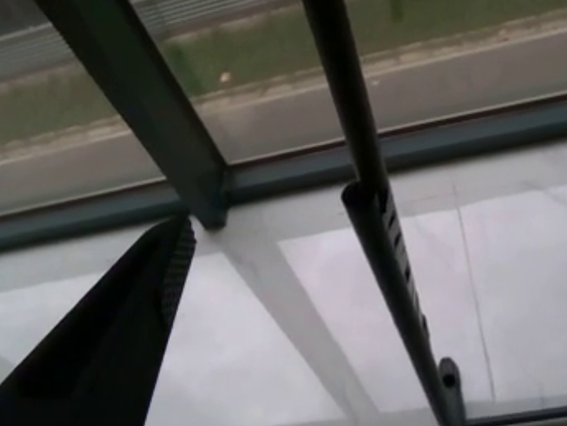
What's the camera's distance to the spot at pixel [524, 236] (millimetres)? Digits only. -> 1134
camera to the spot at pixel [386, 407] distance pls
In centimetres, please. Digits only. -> 101.6
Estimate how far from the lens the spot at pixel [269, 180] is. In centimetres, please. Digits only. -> 142.6
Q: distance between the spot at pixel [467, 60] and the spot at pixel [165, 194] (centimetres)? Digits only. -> 85.2
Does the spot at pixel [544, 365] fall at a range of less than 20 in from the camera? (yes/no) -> no
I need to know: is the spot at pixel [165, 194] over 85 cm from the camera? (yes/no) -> yes
